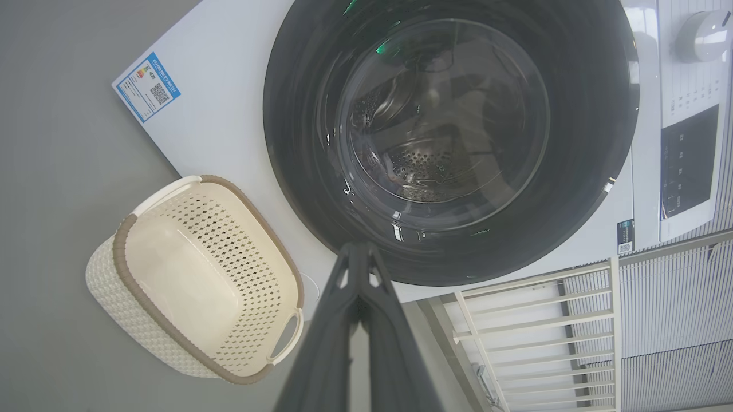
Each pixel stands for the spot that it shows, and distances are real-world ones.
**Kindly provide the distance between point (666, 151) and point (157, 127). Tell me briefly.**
Around 0.762 m.

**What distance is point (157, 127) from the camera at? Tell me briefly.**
0.451 m or so.

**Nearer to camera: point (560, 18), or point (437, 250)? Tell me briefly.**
Point (560, 18), it seems.

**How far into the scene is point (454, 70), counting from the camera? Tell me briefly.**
Approximately 0.363 m.

